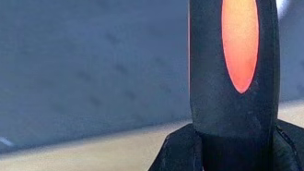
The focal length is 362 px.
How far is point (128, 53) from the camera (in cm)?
24.8
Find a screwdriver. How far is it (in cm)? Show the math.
Location: (234, 89)
Edge pixels: (194, 126), (273, 124)
Span in the image = sqrt((273 - 194)^2 + (126 - 124)^2) = 79 px
Real span ≈ 1.9 cm
Distance from the camera = focal length * real span / span in the image = 362 * 1.9 / 79 = 8.7 cm
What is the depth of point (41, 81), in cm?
25.8
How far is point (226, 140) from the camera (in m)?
0.086
